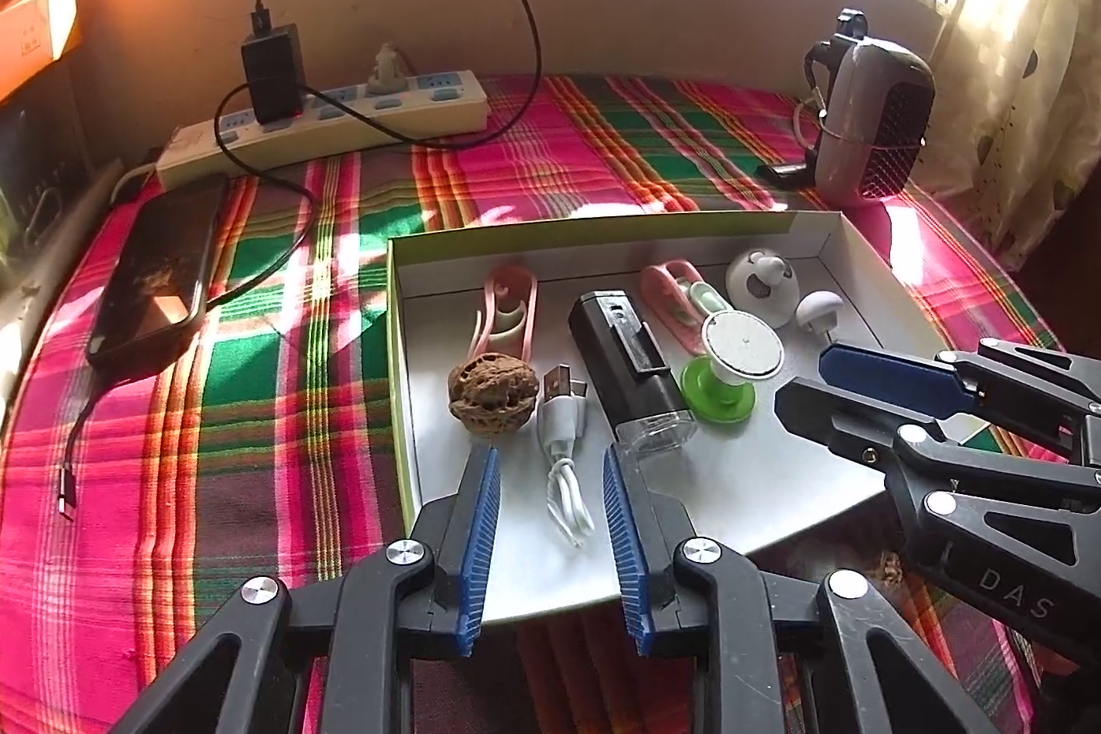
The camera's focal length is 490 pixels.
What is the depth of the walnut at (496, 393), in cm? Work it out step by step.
Actual span ≈ 3.0 cm
Edge pixels: (448, 393), (537, 393)
Span in the image = 537 - 448 = 89 px
Distance = focal length * actual span / span in the image = 490 * 3.0 / 89 = 16.5 cm
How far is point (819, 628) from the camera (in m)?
0.060
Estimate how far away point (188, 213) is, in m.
0.236
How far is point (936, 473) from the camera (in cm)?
8.5
